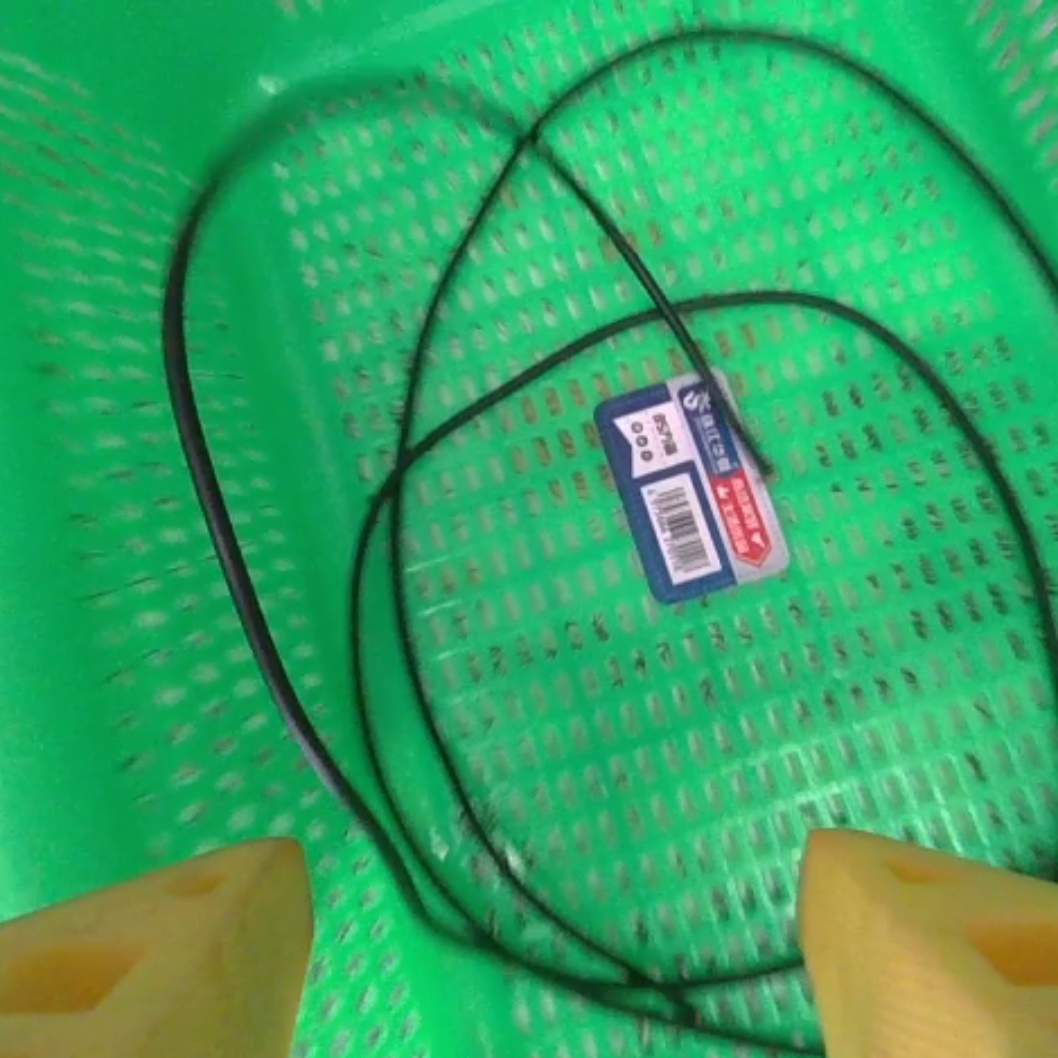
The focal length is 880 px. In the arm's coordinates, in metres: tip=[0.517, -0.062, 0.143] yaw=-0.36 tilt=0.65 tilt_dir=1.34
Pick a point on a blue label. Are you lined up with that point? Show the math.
Blue label: pixel (693, 486)
Where the gripper would land if lowered straight down: (599, 790)
Offset right in the picture ≈ 0.026 m
Offset up in the picture ≈ 0.074 m
Picture right, in the arm's axes = (cos(yaw), sin(yaw)) = (cos(-0.36), sin(-0.36)) = (0.936, -0.352)
Picture up, in the arm's axes = (-sin(yaw), cos(yaw)) = (0.352, 0.936)
Move = offset right · picture right + offset up · picture up = 0.026 · (0.936, -0.352) + 0.074 · (0.352, 0.936) = (0.050, 0.060) m
Target = tip + move = (0.517, -0.062) + (0.050, 0.060) = (0.567, -0.002) m
Length of the move = √(0.050² + 0.060²) = 0.078 m
Lined up (within 0.02 m)? 0.078 ≥ 0.02, so no
